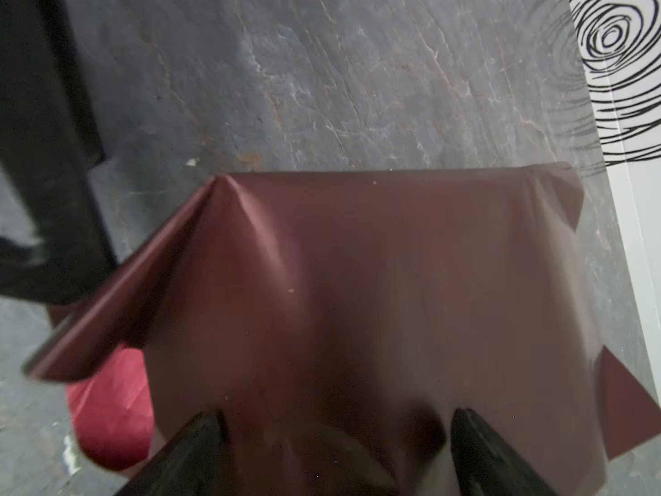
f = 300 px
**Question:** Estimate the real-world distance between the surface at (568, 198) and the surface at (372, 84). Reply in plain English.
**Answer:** The Euclidean distance from the surface at (568, 198) to the surface at (372, 84) measures 13.3 cm.

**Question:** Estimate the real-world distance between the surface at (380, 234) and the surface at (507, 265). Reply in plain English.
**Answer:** The Euclidean distance from the surface at (380, 234) to the surface at (507, 265) measures 6.5 cm.

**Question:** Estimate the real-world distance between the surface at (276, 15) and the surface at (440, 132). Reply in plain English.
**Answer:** The Euclidean distance from the surface at (276, 15) to the surface at (440, 132) measures 13.4 cm.

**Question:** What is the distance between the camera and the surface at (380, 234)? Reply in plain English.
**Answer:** The estimated depth of the surface at (380, 234) from the camera is 9.3 cm.

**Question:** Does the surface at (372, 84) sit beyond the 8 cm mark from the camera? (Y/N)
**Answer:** Y

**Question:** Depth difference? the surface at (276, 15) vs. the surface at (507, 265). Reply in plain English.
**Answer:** With the surface at (507, 265) set to zero depth, the surface at (276, 15) sits at 5.4 cm.

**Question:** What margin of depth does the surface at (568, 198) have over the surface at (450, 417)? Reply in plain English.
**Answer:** The surface at (568, 198) is more remote from the camera than the surface at (450, 417) by 6.4 cm.

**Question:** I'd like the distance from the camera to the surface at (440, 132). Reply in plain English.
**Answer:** The surface at (440, 132) sits 23.1 cm from the camera.

